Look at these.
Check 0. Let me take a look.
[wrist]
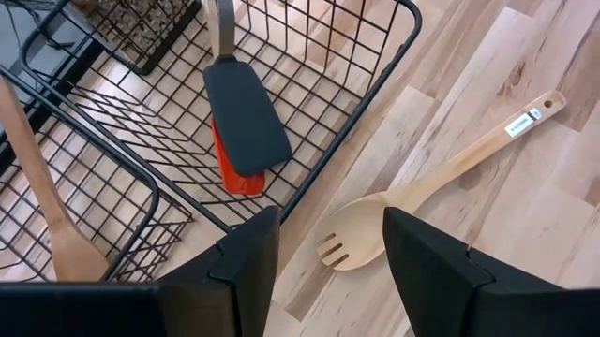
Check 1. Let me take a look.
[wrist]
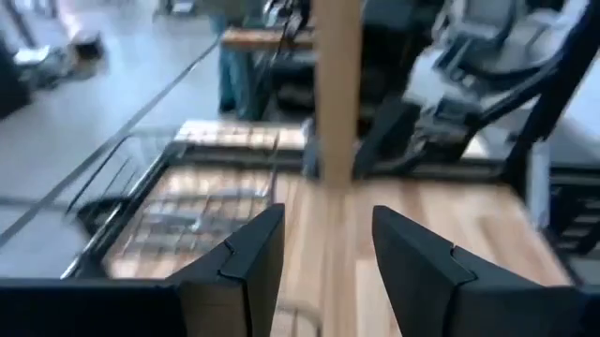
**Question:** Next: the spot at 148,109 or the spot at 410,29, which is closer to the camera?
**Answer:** The spot at 410,29.

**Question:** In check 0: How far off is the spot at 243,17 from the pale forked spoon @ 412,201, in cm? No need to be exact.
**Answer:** 31 cm.

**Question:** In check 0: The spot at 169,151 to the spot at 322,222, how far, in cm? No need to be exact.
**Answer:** 19 cm.

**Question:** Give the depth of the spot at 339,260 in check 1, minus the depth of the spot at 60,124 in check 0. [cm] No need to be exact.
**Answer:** 10 cm.

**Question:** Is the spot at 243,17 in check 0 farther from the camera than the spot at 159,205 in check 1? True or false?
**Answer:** False.

